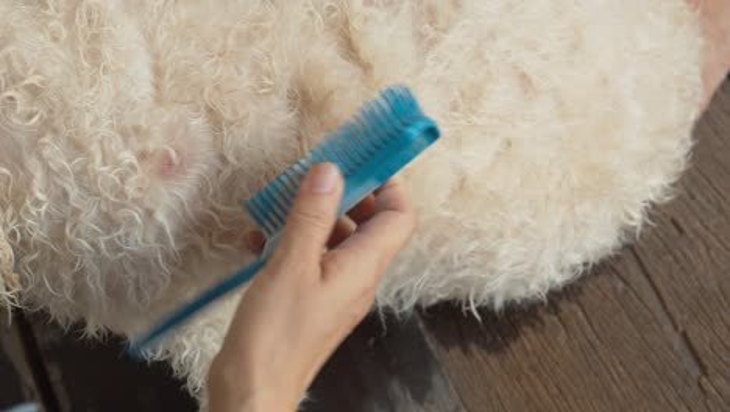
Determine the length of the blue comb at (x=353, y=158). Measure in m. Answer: I'd guess 0.205 m.
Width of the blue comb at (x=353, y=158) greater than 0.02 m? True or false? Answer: true
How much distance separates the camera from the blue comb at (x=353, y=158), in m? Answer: Around 0.644 m.
